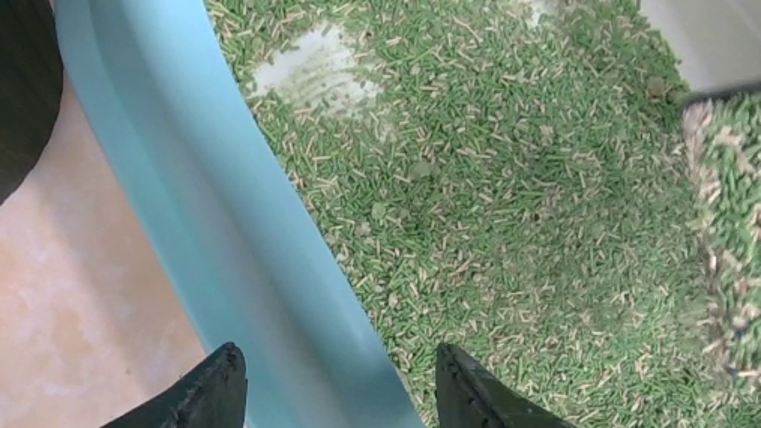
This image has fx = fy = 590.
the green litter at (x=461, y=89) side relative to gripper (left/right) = right
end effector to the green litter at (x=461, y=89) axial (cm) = 19.6
